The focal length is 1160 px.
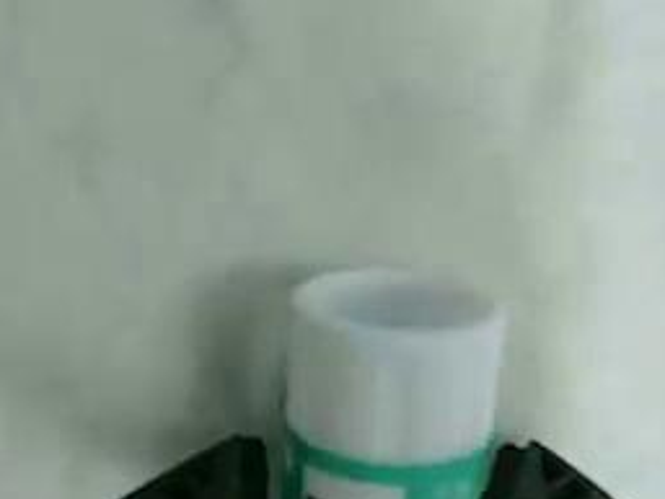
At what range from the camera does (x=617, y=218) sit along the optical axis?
0.438 feet

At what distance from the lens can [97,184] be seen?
133 mm

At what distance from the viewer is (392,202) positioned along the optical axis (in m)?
0.13

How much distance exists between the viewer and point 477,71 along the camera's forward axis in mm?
129

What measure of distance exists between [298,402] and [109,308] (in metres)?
0.03

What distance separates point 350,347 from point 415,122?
0.03 meters

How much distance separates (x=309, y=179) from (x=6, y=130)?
34 mm

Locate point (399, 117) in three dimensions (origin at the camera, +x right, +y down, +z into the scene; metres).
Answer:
(0.007, -0.015, 0.131)

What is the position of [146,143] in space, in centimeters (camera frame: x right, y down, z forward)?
(-2.1, -1.2, 13.2)

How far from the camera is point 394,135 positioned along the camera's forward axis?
0.431 feet

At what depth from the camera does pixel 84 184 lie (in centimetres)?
13.3

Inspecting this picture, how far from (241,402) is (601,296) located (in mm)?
45

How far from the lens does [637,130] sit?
0.429ft

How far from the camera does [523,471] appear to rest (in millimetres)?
127

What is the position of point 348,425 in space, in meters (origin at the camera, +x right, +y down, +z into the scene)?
(0.002, 0.019, 0.122)

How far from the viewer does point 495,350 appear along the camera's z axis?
0.12 m
